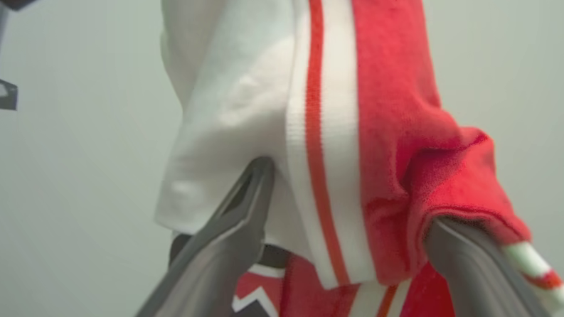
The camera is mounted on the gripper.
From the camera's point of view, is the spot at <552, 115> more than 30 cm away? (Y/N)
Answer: Y
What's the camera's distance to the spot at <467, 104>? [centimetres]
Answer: 56.4
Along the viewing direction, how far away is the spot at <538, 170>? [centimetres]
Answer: 52.0
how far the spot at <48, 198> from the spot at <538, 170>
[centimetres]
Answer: 79.8
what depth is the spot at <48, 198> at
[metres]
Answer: 0.591
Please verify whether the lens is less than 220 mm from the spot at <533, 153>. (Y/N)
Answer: N
